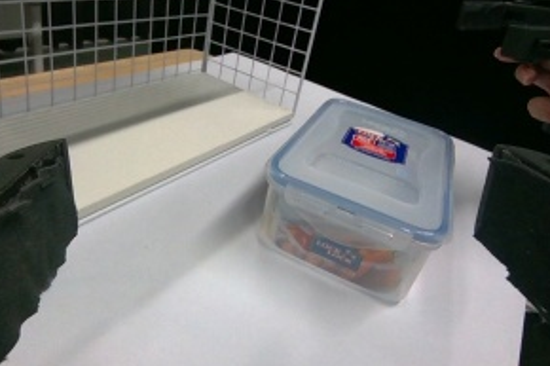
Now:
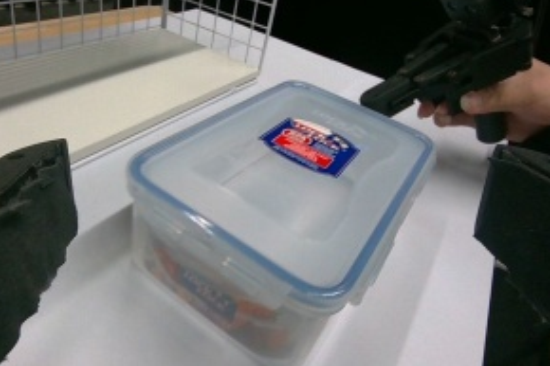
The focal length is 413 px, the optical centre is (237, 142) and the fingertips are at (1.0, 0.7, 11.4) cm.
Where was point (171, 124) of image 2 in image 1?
[214, 162]
